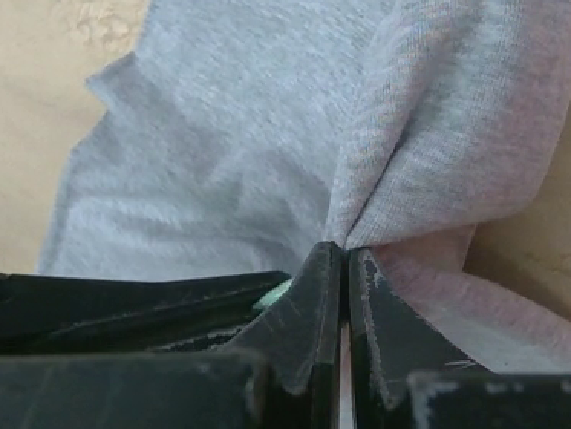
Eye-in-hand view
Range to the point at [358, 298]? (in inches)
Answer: The point at [358, 298] sits about 4.1 in away.
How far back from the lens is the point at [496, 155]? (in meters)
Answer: 0.136 m, roughly.
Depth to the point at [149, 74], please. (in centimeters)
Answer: Somewhere near 30.4 cm.
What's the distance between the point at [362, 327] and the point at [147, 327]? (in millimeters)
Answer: Approximately 85 mm.
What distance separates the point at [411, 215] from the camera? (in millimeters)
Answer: Approximately 137 mm.
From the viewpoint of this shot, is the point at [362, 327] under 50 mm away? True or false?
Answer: false
